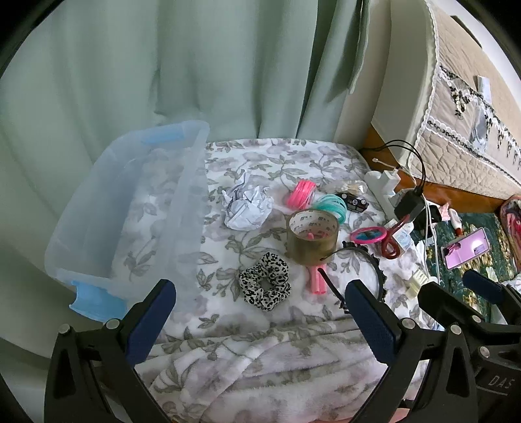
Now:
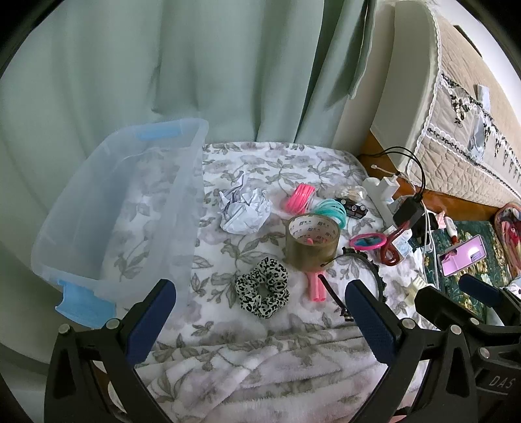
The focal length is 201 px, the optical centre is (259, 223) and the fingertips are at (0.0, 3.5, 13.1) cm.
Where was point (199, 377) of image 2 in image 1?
[204, 367]
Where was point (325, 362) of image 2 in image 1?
[323, 353]
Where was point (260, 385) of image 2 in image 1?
[261, 374]
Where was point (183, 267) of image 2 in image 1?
[189, 264]
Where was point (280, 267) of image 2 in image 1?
[280, 261]
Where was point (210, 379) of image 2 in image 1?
[215, 369]
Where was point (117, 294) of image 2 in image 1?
[127, 291]
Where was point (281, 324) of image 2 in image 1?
[283, 316]
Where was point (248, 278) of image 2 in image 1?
[251, 272]
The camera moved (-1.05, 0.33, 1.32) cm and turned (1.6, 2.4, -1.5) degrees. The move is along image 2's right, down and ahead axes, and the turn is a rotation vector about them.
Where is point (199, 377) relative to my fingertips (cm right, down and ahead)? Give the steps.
In image 1: (204, 367)
Lens distortion: too large to triangulate
Depth: about 16.1 cm
Right of the camera: about -6.5 cm
Down from the camera: about 16.6 cm
From the fingertips = (right, down, depth) - fingertips = (-6.5, 16.6, 16.1) - (0.0, 3.5, 13.1) = (-6.5, 13.1, 3.0) cm
Is that point where the fingertips would close? no
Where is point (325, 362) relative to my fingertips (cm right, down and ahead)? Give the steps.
In image 1: (323, 353)
Lens distortion: too large to triangulate
Depth: about 17.2 cm
Right of the camera: about 7.3 cm
Down from the camera: about 15.3 cm
From the fingertips = (right, down, depth) - fingertips = (7.3, 15.3, 17.2) - (0.0, 3.5, 13.1) = (7.3, 11.8, 4.1) cm
Is that point where the fingertips would close? no
